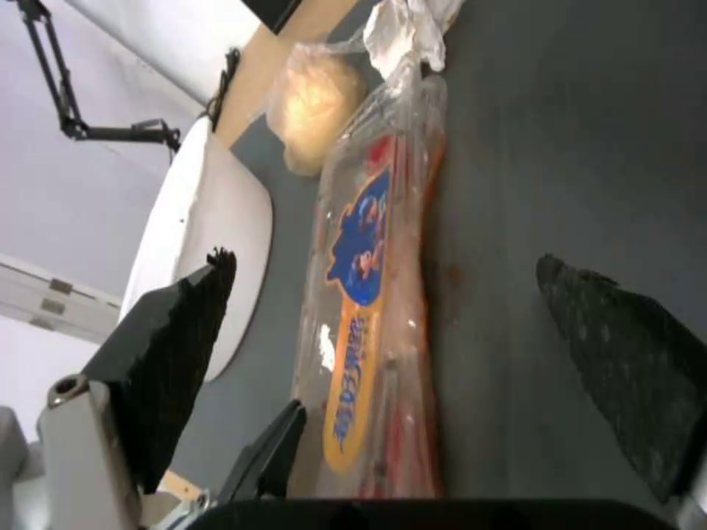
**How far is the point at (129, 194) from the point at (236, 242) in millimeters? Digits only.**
881

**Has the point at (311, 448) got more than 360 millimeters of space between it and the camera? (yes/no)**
No

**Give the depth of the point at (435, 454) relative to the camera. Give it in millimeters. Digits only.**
169

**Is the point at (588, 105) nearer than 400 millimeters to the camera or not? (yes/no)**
Yes

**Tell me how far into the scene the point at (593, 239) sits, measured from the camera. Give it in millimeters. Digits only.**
151

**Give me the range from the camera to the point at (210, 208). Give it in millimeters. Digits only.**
334

